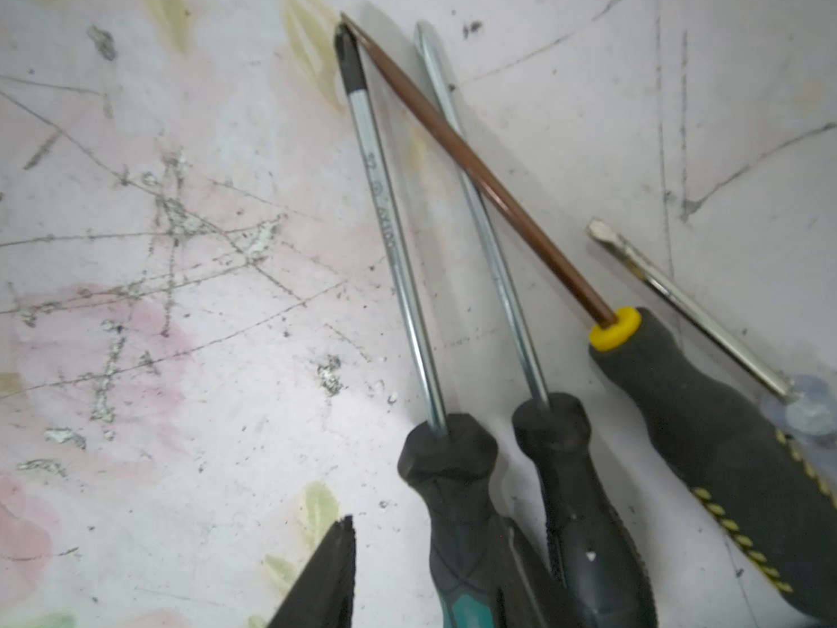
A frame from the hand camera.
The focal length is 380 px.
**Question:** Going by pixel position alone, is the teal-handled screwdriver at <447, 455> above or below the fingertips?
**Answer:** Above

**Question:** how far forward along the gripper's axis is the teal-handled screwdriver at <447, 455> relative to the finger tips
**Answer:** Roughly 0.6 inches

